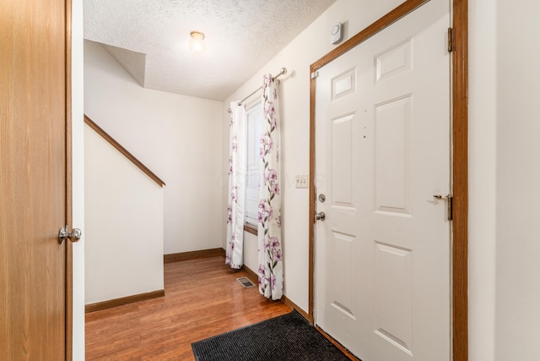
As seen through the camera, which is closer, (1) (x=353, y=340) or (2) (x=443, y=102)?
(2) (x=443, y=102)

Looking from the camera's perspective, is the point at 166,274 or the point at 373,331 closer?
the point at 373,331

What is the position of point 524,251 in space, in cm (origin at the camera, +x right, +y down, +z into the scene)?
(91, 25, 87)

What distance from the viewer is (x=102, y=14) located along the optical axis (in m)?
1.82

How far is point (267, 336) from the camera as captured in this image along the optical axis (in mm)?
1758

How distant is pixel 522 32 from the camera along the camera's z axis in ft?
2.88

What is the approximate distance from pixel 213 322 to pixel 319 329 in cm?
83

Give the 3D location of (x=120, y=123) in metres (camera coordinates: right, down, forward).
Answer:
(-1.99, -0.76, 3.24)

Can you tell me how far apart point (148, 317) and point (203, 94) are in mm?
2840

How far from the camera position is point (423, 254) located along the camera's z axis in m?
1.18

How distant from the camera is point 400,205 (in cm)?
129

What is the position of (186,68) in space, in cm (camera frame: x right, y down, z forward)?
(-92, -125, 271)

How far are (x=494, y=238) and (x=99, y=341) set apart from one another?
238 cm

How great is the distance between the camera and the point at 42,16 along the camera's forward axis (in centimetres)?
75

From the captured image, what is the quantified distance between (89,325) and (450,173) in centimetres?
263

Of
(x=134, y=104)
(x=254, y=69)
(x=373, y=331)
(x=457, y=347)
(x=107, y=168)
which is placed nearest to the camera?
(x=457, y=347)

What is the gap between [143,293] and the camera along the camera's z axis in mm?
2322

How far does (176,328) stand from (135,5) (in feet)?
7.82

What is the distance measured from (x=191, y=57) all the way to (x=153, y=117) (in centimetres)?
131

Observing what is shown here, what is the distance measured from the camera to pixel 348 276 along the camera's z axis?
1600mm

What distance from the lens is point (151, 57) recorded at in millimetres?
2465

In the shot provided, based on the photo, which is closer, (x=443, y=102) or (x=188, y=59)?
(x=443, y=102)

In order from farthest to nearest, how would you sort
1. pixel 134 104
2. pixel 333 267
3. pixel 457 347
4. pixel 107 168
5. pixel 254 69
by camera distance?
pixel 134 104 → pixel 254 69 → pixel 107 168 → pixel 333 267 → pixel 457 347
